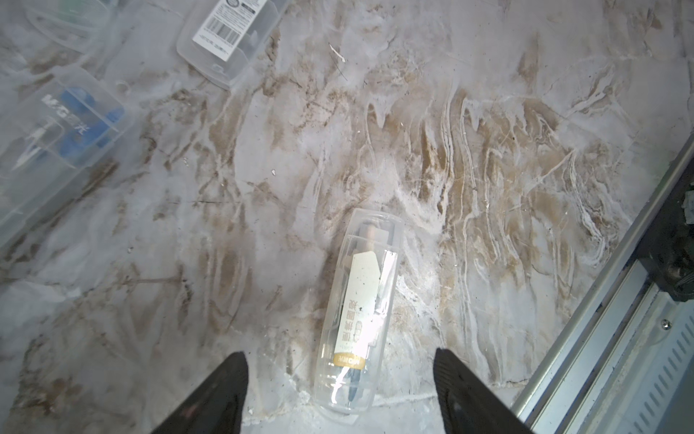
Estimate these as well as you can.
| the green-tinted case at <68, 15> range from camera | 14.9 centimeters. |
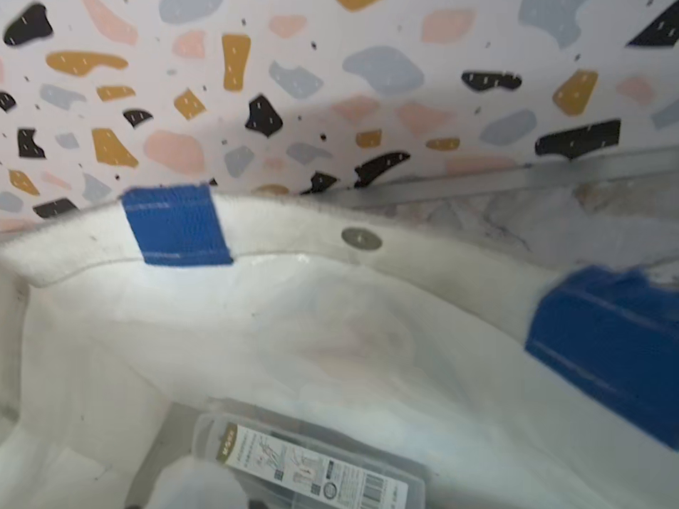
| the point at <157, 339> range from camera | 24.6 centimeters. |
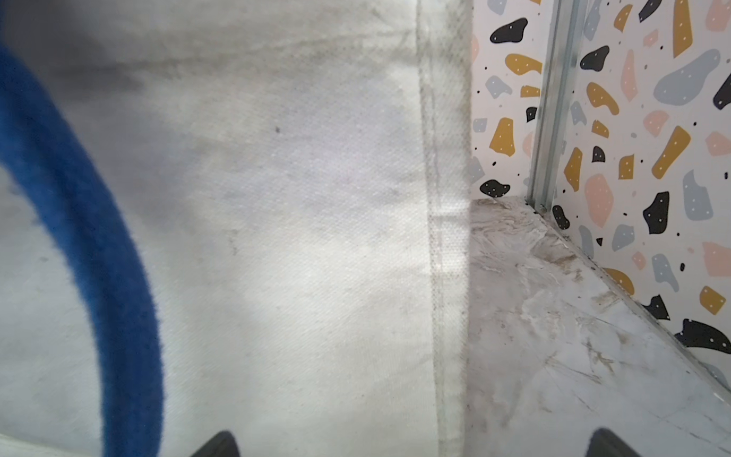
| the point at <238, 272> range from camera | 11.1 centimeters. |
